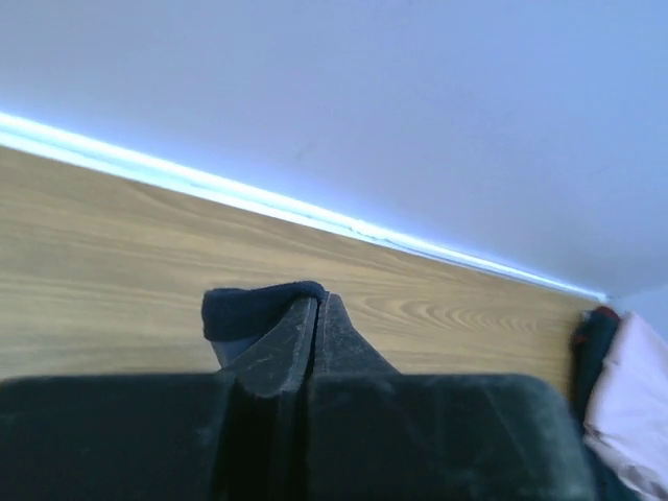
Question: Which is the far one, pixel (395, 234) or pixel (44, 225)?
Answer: pixel (395, 234)

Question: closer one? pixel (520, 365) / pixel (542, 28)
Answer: pixel (542, 28)

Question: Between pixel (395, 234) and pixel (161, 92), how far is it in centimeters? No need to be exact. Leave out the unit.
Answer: 26

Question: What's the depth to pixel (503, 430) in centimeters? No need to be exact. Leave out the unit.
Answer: 3

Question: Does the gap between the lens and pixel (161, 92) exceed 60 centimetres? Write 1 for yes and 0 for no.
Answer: 0

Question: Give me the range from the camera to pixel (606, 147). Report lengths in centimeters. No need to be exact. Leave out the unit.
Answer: 32

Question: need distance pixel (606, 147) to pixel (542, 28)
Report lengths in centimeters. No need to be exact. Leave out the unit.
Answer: 15

